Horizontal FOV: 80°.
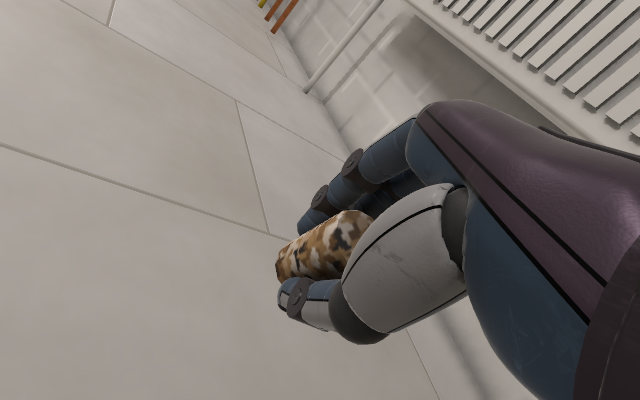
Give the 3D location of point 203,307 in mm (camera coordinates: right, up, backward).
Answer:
(-91, -84, -296)

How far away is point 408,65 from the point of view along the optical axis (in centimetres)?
82.6

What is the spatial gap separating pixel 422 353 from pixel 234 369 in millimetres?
283

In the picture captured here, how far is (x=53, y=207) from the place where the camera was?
26.8 cm

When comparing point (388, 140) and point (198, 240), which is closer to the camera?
point (388, 140)

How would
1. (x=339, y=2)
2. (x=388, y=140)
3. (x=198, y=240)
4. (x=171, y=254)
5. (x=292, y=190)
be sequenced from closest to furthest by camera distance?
(x=388, y=140), (x=171, y=254), (x=198, y=240), (x=292, y=190), (x=339, y=2)

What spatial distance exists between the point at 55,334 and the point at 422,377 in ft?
1.218

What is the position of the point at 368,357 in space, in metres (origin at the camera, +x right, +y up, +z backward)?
(0.051, -0.164, -0.394)

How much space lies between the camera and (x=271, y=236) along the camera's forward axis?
427 millimetres

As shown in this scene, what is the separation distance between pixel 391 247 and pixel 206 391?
8.90 inches

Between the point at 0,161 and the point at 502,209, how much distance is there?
32.6 centimetres

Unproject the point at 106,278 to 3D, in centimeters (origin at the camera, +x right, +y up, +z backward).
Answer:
(-14.6, -5.4, -25.8)

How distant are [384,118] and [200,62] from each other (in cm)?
39.4

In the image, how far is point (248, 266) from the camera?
0.365 meters

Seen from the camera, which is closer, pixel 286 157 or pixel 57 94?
pixel 57 94

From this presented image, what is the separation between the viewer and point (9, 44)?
1.157ft

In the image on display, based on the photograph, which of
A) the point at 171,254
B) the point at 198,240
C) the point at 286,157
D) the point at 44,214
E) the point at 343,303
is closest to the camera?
the point at 343,303

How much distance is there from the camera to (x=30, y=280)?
22.5 cm

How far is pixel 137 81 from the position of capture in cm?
46.0

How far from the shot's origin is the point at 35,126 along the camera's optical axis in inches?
12.09

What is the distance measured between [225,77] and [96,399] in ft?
1.857

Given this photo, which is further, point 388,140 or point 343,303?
point 388,140

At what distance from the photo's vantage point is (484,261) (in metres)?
0.063
